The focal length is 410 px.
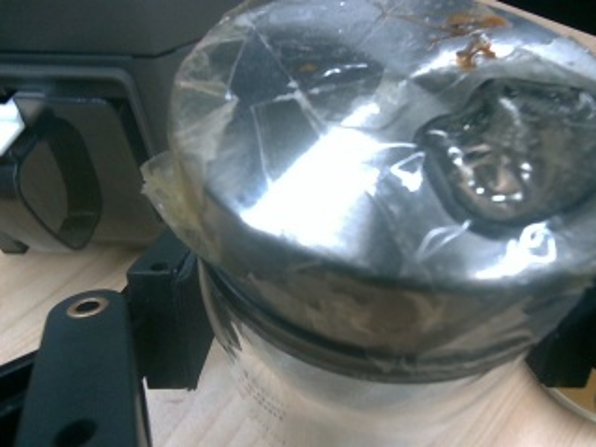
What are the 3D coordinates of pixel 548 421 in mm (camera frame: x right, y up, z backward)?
(110, -88, -171)

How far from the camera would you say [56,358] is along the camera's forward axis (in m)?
0.062

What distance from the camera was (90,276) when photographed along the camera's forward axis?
220 millimetres

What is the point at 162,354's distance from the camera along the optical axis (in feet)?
0.268

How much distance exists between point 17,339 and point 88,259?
49 millimetres

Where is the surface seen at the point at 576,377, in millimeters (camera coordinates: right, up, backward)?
(57, -32, -80)

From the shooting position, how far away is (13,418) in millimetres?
66

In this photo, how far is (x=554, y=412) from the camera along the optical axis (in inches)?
6.82

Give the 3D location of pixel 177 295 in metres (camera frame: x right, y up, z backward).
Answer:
(-0.023, -0.014, -0.079)

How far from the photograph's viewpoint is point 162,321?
0.261 ft

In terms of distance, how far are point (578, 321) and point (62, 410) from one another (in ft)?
0.289

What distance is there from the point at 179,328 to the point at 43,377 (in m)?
0.025

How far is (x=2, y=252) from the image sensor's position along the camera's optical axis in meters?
0.230

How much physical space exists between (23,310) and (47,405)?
0.187 meters

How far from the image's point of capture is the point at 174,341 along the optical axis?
81 millimetres

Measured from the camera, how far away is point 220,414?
17.5cm
